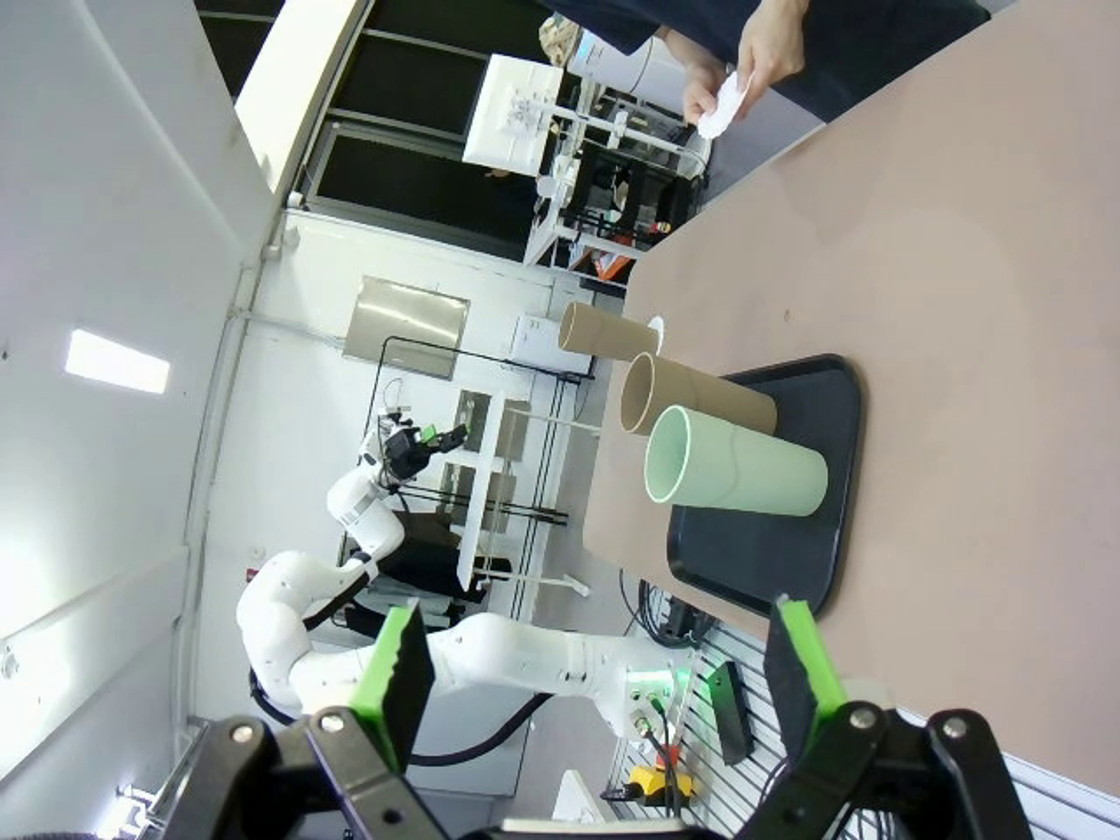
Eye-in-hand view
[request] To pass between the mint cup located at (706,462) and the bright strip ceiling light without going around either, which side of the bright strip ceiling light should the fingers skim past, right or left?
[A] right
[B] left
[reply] A
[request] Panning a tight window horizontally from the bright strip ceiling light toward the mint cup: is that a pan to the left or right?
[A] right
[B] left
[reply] A
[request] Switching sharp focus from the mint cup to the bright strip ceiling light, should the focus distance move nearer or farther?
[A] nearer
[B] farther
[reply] B
